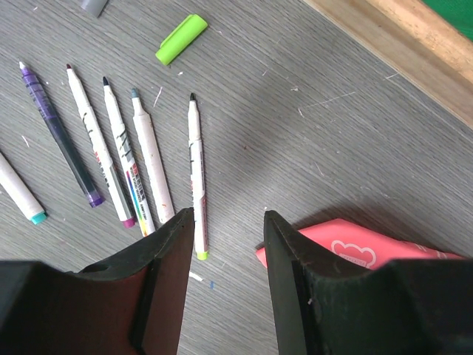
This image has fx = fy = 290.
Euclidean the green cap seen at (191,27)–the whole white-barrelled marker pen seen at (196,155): 9 cm
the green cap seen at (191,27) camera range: 20 cm
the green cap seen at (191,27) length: 4 cm
